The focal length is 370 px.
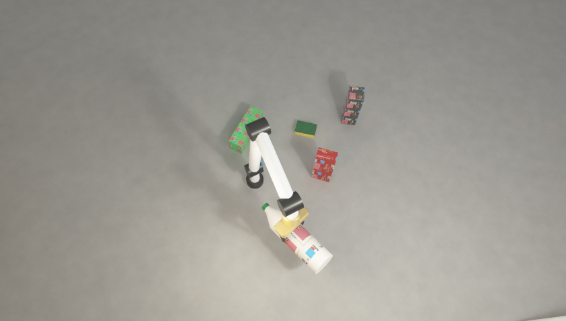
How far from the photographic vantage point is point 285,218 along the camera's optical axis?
1181 mm

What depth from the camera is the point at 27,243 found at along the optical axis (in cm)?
150.4

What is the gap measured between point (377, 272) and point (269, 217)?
0.500m

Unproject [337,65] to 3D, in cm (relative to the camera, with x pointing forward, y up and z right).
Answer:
(197.5, 50.0, 28.6)

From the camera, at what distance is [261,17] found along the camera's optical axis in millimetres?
2122

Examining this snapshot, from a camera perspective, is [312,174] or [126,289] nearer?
[126,289]

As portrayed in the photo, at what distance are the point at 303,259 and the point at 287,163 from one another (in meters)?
0.519

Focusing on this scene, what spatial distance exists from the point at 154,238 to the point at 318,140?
835 millimetres

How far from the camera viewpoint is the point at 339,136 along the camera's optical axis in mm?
1776

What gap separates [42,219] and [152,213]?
17.72 inches

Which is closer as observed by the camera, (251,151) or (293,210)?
(293,210)

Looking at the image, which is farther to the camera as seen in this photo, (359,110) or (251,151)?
(359,110)

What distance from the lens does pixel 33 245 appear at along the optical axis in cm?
150.1

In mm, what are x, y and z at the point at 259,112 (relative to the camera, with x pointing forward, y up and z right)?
(1738, 225, -111)

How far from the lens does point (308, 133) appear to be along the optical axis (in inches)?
68.66

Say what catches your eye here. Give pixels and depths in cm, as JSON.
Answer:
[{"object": "bottle", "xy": [300, 242], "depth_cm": 130.4}, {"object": "sponge", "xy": [305, 129], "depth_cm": 175.4}, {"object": "box", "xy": [240, 133], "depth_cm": 168.2}]

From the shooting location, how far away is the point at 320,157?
4.901 feet

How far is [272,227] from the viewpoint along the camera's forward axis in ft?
4.469
